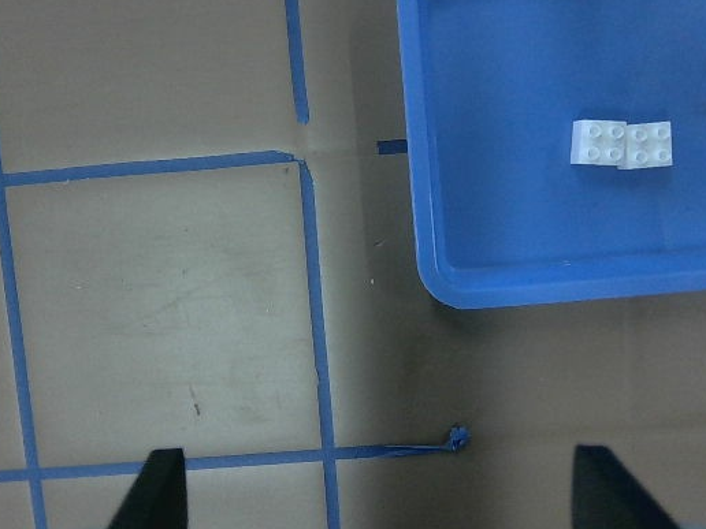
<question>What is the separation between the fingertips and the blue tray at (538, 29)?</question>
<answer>15.8 in.</answer>
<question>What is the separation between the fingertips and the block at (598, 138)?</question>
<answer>14.6 in.</answer>
